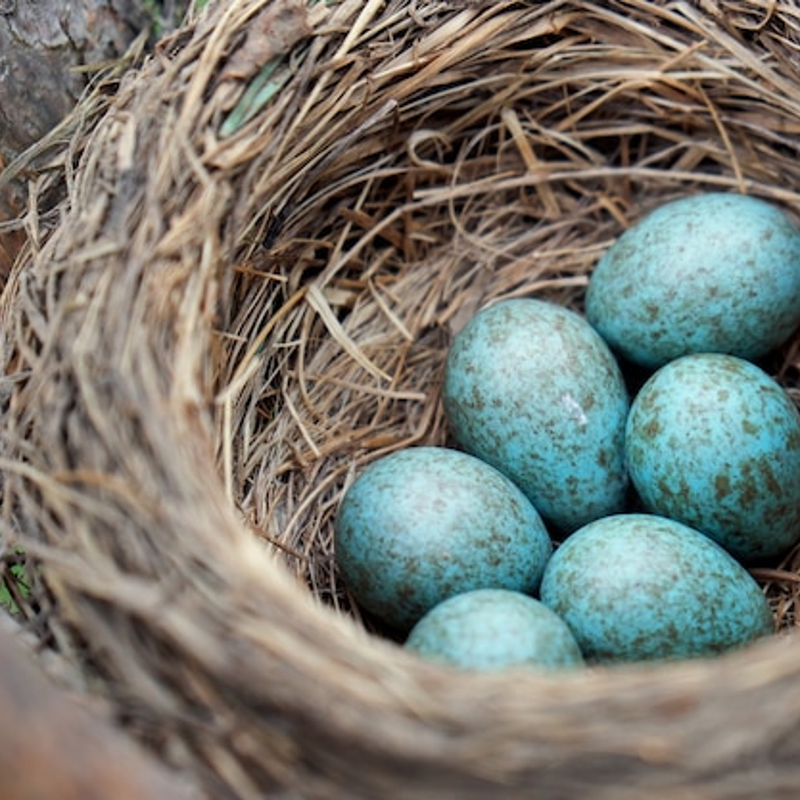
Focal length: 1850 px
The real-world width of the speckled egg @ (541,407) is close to 2.1cm.
